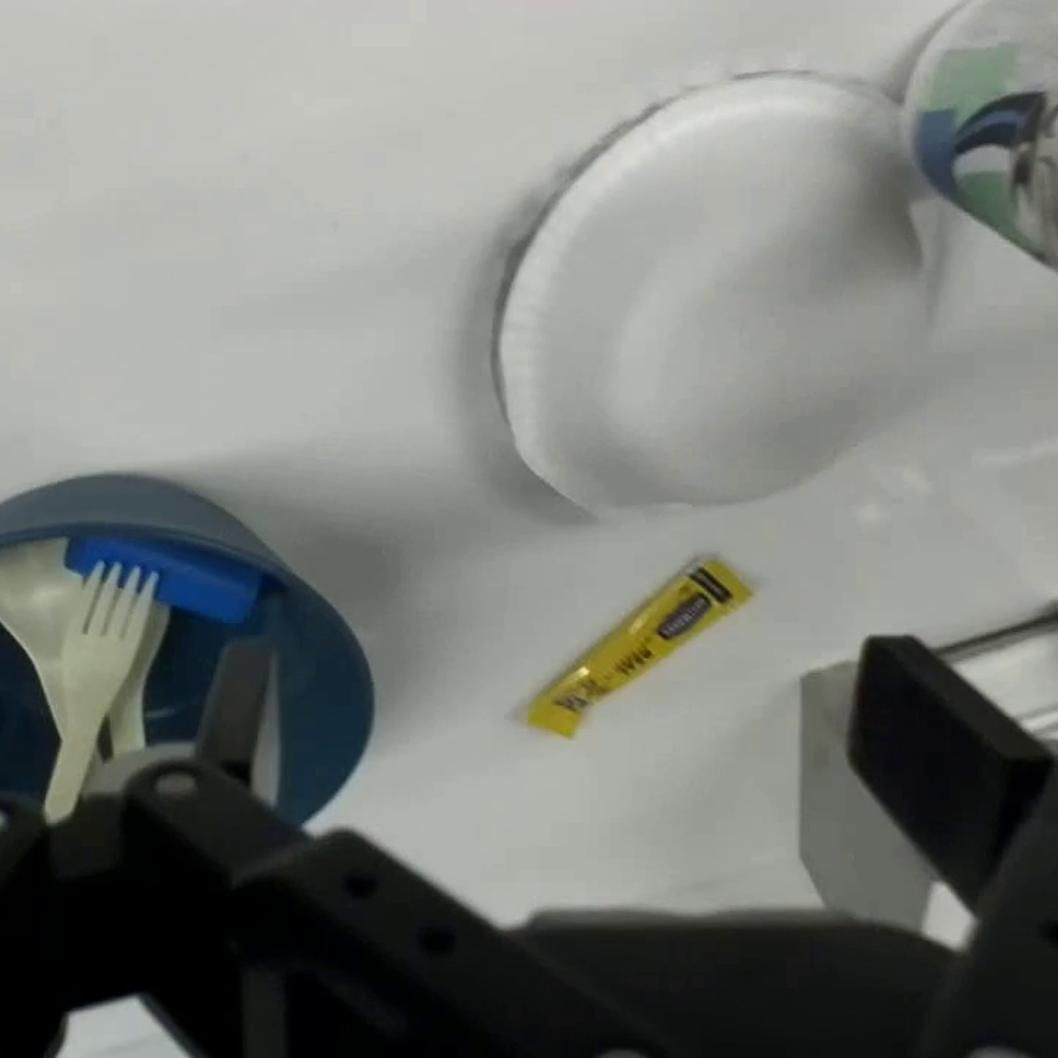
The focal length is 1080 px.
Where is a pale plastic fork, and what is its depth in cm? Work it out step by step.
Pixel: (110, 614)
Edge pixels: (48, 788), (129, 571)
Apparent size = sqrt((129 - 48)^2 + (788 - 571)^2) = 232 px
Actual size: about 8.4 cm
Depth = focal length * actual size / apparent size = 1080 * 8.4 / 232 = 39.1 cm
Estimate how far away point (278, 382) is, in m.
0.358
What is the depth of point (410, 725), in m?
0.503
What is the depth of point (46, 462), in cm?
36.5
